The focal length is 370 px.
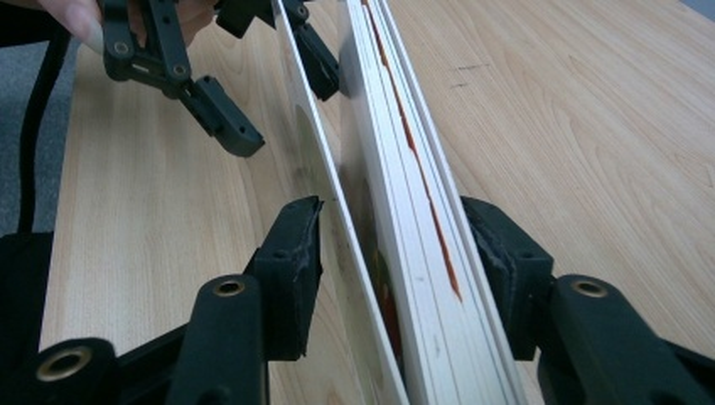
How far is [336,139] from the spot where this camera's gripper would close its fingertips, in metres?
0.159

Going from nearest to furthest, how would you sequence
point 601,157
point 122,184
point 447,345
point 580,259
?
point 447,345
point 580,259
point 122,184
point 601,157

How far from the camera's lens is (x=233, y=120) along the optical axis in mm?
167

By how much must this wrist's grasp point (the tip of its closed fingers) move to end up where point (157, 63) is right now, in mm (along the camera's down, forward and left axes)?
(-67, 46, 95)

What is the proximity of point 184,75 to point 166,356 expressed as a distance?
13.5 cm

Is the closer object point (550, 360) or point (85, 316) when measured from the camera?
point (550, 360)

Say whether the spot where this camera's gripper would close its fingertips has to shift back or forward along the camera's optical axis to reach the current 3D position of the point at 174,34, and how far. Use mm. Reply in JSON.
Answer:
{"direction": "forward", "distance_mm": 50}

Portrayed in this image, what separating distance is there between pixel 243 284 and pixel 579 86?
33.5cm

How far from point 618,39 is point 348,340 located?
380 millimetres

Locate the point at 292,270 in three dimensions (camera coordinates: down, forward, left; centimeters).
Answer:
(1.3, 7.2, 1.2)

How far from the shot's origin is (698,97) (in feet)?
0.989

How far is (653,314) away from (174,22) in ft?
0.923

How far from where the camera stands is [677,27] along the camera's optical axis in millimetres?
363

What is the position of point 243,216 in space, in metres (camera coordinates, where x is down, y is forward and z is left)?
(0.009, 0.223, 0.069)

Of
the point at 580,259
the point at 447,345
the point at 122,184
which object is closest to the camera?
the point at 447,345

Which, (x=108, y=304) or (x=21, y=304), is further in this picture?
(x=21, y=304)

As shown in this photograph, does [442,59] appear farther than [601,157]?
Yes

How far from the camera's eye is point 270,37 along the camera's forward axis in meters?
0.334

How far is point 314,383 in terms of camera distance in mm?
172

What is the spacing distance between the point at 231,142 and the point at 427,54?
22.2 centimetres

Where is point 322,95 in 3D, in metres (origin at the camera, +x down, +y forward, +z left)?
(-0.065, 0.223, 0.020)

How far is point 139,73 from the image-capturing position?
157 millimetres

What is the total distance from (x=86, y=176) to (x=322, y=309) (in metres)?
0.181

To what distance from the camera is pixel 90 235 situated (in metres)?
0.213

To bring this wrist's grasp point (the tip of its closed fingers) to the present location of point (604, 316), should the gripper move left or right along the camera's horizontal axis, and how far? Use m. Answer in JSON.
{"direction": "right", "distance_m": 0.033}

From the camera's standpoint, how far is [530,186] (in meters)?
0.243

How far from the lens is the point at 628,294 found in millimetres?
201
